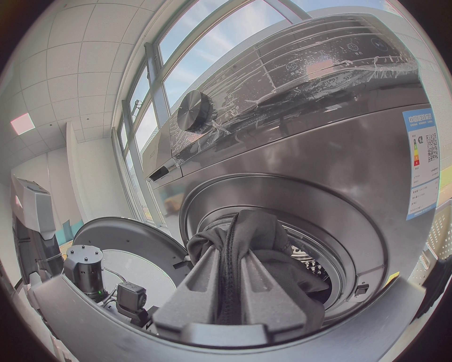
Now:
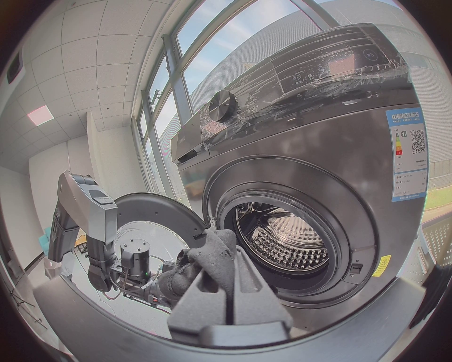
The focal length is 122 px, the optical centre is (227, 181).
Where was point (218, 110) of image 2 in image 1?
[188, 116]
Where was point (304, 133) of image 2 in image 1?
[304, 143]
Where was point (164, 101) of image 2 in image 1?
[144, 112]
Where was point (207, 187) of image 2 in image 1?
[183, 210]
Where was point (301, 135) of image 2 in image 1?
[300, 146]
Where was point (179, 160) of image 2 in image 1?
[151, 177]
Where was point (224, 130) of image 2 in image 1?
[197, 142]
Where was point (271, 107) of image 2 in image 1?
[257, 108]
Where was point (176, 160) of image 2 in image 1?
[147, 177]
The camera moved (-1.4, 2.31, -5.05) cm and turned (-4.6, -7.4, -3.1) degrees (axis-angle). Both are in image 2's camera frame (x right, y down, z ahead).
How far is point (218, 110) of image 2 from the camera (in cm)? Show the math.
Match in image 1: (188, 116)
Lens distortion: too large to triangulate
Estimated depth ≈ 19.9 cm
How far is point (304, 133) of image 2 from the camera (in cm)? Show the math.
Match in image 1: (304, 143)
Lens distortion: too large to triangulate
Estimated depth ≈ 13.7 cm
